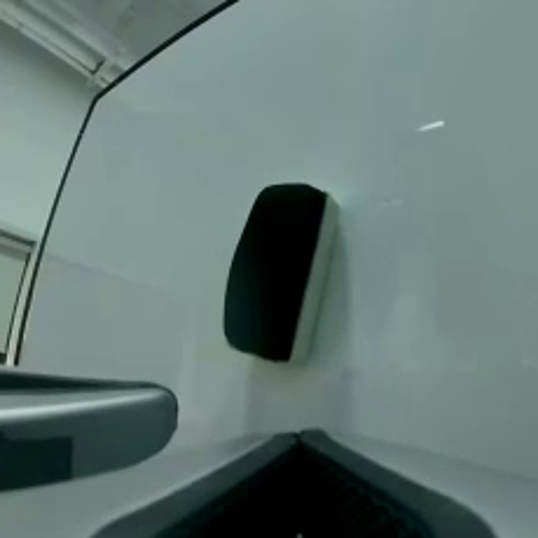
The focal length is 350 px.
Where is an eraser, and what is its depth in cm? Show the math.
Location: (281, 272)
Endpoints: (258, 356), (299, 185)
Size in the image = sqrt((299 - 258)^2 + (356 - 185)^2) = 176 px
Actual size ≈ 11.1 cm
Depth = focal length * actual size / size in the image = 350 * 11.1 / 176 = 22.1 cm
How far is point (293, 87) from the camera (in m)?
0.31
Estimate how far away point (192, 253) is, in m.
0.31
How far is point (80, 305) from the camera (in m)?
0.41
